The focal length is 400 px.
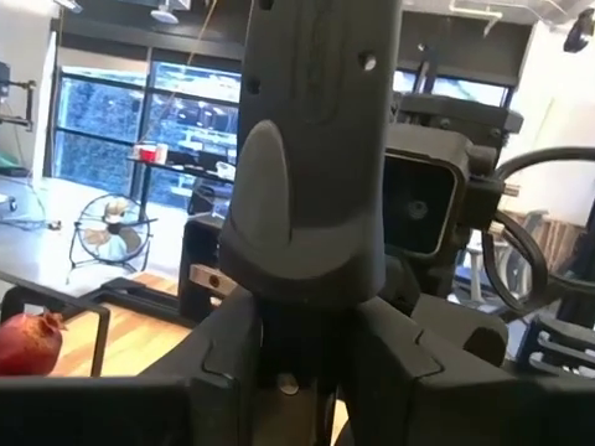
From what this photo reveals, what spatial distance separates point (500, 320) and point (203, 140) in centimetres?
452.5

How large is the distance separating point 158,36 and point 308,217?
4996 mm

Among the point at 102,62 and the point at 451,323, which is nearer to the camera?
the point at 451,323

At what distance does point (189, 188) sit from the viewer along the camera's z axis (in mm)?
4407

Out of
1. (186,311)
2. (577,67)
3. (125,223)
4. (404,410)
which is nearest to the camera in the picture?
(404,410)

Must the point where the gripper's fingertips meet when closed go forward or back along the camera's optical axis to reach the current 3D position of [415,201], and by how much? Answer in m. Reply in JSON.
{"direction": "forward", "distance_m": 0.053}

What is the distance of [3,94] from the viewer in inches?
149.67

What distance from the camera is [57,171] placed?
15.147 ft

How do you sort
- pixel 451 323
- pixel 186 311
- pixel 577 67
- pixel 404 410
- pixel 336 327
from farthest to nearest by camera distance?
pixel 577 67
pixel 186 311
pixel 451 323
pixel 336 327
pixel 404 410

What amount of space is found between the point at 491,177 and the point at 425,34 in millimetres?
4414

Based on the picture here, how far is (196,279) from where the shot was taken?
19.7 centimetres

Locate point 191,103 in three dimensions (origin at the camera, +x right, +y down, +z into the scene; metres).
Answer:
(-1.187, -1.335, 4.409)

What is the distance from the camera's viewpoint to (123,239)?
316.4cm

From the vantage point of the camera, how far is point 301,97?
0.239 ft

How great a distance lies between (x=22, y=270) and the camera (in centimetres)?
267.4

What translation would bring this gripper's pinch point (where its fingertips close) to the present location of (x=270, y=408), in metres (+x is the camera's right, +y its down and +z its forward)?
(-0.007, 0.022, -0.020)

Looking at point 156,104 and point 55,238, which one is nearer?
point 55,238

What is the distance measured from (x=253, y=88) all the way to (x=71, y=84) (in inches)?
212.84

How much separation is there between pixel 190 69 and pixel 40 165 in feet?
6.650

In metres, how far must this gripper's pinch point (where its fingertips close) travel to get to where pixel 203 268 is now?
0.097

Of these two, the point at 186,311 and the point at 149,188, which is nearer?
the point at 186,311

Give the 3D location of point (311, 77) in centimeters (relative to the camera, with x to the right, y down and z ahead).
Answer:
(0.2, -2.6, 7.2)

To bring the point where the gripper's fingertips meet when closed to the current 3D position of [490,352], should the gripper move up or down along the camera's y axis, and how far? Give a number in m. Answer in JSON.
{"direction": "down", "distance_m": 0.023}

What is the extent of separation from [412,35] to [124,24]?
122.11 inches

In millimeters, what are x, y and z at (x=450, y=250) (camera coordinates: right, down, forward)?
(61, 11, 166)

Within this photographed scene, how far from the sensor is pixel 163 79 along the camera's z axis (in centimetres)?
441.0

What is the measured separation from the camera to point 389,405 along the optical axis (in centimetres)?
6.9
